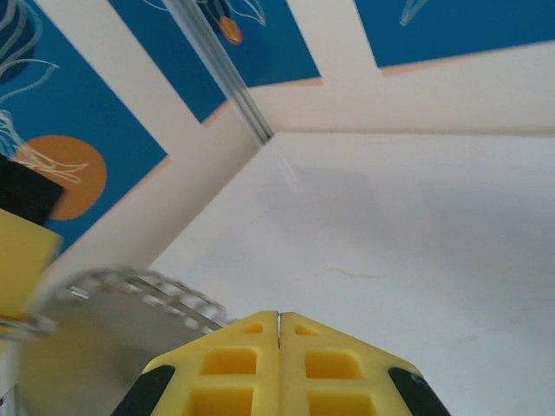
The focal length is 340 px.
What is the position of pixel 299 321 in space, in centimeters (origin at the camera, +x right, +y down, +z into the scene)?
(0.6, 2.8, 8.5)

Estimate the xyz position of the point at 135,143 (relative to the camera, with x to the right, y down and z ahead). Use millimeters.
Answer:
(-299, -138, 724)

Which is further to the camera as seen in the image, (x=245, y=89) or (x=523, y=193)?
(x=245, y=89)

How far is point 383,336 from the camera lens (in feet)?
1.221

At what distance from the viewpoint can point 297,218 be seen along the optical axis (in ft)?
1.938

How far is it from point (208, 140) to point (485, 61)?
58.9cm

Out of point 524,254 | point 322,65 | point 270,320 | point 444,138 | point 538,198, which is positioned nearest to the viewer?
point 270,320

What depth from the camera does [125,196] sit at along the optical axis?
0.728 m

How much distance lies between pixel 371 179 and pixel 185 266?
1.255 feet

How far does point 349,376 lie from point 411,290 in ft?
1.176

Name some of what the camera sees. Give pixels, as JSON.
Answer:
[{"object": "keyring", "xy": [104, 321]}]

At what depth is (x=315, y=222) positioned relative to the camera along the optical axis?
1.836 feet

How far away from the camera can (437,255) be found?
0.407 meters

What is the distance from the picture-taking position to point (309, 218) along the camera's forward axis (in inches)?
22.62

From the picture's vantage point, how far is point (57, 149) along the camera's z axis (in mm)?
636

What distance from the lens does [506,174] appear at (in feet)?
1.432

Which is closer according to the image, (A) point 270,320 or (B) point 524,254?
(A) point 270,320
